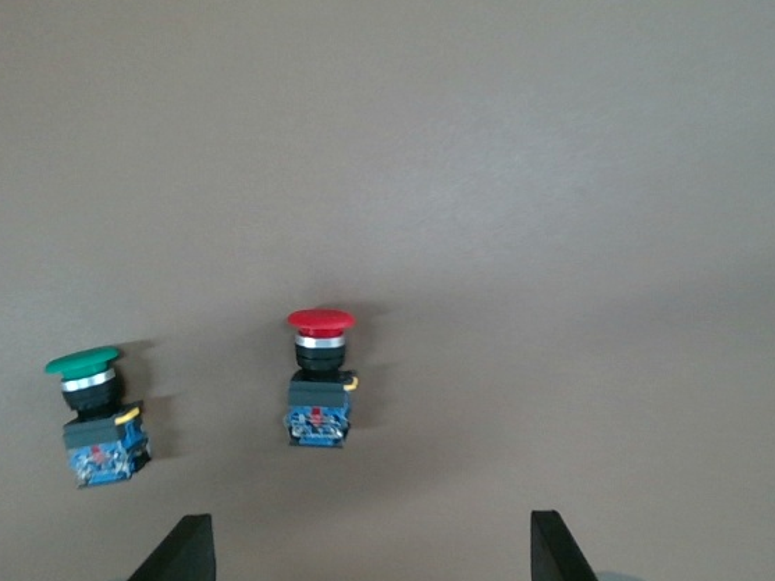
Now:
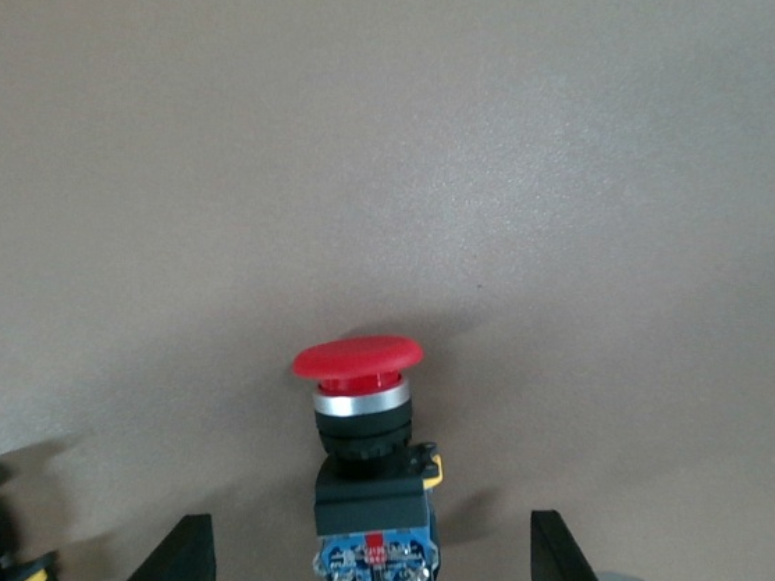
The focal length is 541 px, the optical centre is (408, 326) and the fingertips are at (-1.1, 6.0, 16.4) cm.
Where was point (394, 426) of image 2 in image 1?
[334, 356]
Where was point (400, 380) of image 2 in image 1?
[341, 334]
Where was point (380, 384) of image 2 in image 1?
[330, 334]
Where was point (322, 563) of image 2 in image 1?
[287, 420]
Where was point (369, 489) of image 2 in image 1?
[317, 386]
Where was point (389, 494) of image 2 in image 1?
[327, 390]
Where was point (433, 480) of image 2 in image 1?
[350, 386]
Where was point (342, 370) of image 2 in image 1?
[312, 324]
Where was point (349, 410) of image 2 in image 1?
[313, 345]
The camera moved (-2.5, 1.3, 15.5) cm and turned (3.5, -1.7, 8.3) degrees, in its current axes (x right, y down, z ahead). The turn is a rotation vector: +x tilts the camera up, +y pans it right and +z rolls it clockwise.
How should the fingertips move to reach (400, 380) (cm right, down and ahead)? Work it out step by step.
In image 1: (341, 334)
Lens distortion: small
Without the rotation = (341, 334) rotated by (-3.5, 1.7, -8.3) degrees = (361, 375)
Parallax in x = 361 − 400 = -39 px
Pixels from centre = 361 − 408 = -47 px
Depth = (focal length × move right − pixels from centre × move ahead) / parallax = (541 × (-2.5) − (-47) × 15.5) / (-39) = (-1352.5 − (-728.5)) / (-39) = -624 / (-39) = 16.0 cm
Right of the camera = (x − centre x) × depth / focal length = (400 − 408) × 16.0 / 541 = -0.2 cm
Down from the camera = (y − centre y) × depth / focal length = (380 − 326) × 16.0 / 541 = 1.6 cm
From the fingertips = (right, down, depth) − fingertips = (-0.2, 1.6, 16.0) − (-1.1, 6.0, 16.4) = (0.9, -4.4, -0.4) cm
Would the fingertips close on that exact spot? no
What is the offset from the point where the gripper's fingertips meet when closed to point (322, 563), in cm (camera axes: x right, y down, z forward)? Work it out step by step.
In image 1: (287, 420)
Lens distortion: small
Without the rotation = (287, 420) rotated by (-3.5, 1.7, -8.3) degrees = (319, 469)
Parallax in y = 469 − 563 = -94 px
Pixels from centre = 469 − 326 = 143 px
Depth = (focal length × move down − pixels from centre × move ahead) / parallax = (541 × 1.3 − 143 × 15.5) / (-94) = (703.3 − 2216.5) / (-94) = -1513.2 / (-94) = 16.1 cm
Right of the camera = (x − centre x) × depth / focal length = (322 − 408) × 16.1 / 541 = -2.6 cm
Down from the camera = (y − centre y) × depth / focal length = (563 − 326) × 16.1 / 541 = 7.1 cm
From the fingertips = (right, down, depth) − fingertips = (-2.6, 7.1, 16.1) − (-1.1, 6.0, 16.4) = (-1.5, 1.1, -0.3) cm
Would the fingertips close on that exact spot? maybe
